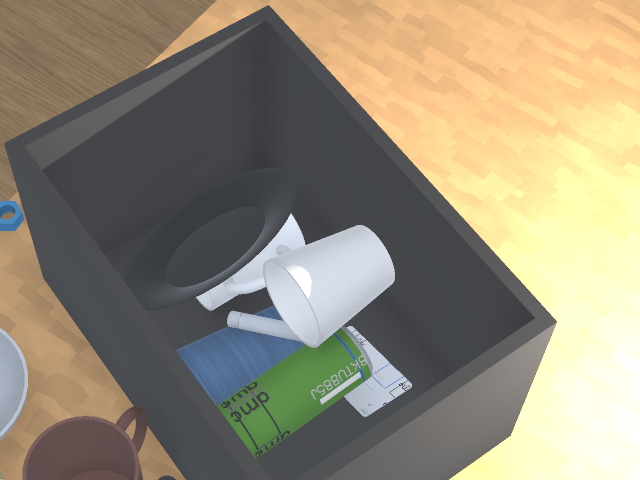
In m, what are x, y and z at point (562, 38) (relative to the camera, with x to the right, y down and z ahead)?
(0.263, -0.218, 1.418)

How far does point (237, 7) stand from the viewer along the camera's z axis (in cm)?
142.4

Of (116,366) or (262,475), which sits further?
(116,366)

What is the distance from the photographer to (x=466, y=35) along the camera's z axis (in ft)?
4.644

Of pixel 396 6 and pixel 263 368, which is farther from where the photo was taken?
pixel 396 6

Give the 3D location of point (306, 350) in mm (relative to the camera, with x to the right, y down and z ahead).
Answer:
(-11, 90, 1062)

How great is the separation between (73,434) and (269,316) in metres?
0.198

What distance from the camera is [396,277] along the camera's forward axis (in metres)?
1.178

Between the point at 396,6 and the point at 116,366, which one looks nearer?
the point at 116,366

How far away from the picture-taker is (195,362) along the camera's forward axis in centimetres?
110.7

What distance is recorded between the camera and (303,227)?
4.190ft

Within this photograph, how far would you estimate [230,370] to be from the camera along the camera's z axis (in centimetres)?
110.9

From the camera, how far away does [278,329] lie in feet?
3.664

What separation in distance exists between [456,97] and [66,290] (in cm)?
46.5

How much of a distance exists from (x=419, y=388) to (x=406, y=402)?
0.061ft

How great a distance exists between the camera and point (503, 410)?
1087 mm

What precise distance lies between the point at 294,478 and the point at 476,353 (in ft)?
0.635
